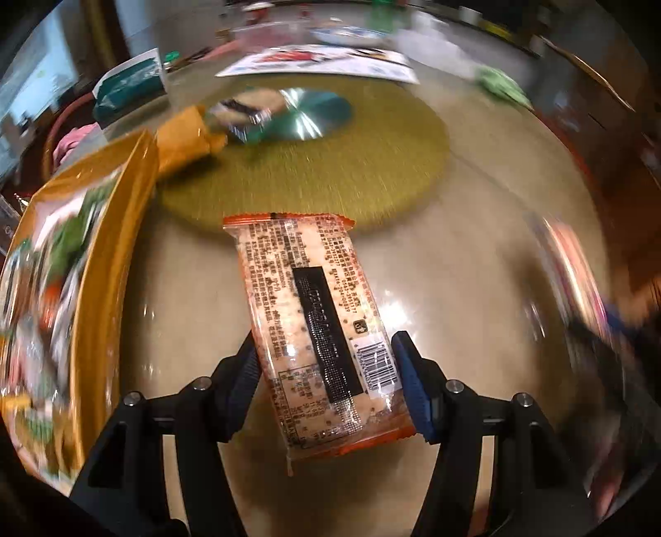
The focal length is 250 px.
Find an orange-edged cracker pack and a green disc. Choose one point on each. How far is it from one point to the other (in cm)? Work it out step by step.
Orange-edged cracker pack: at (305, 297), depth ≈ 10.4 cm
Green disc: at (305, 111), depth ≈ 22.2 cm
Gap across the image ≈ 17.5 cm
Depth gap = 22.2 - 10.4 = 11.8 cm
Straight-line distance = sqrt(gap across the image^2 + depth gap^2) = sqrt(17.5^2 + 11.8^2) = 21.1 cm
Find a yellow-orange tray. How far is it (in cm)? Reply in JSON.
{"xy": [111, 248], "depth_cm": 11.5}
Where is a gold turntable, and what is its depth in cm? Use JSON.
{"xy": [351, 165], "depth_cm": 19.0}
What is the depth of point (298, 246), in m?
0.115
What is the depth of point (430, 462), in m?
0.115
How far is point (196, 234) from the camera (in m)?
0.184
